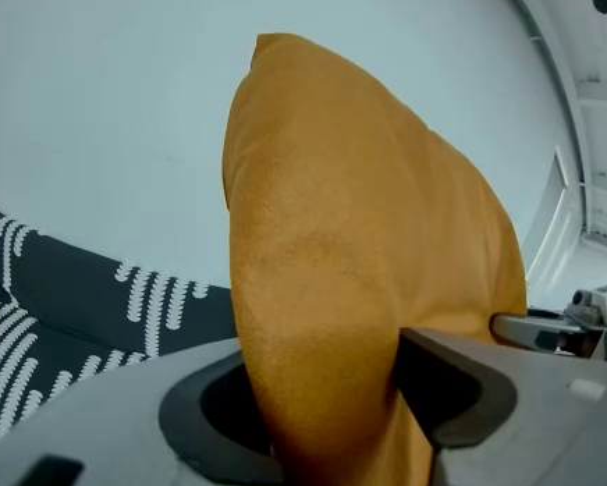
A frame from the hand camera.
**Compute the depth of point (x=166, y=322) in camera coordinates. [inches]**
Point (x=166, y=322) sits about 25.6in away.

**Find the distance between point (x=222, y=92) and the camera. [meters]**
Maybe 0.517m.

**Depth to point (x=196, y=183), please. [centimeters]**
Estimated at 60.4cm.

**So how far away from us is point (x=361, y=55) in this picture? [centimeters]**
It's 54.2cm away.

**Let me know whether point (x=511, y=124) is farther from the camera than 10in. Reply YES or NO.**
YES

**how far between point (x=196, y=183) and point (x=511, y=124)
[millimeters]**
1685mm or so.

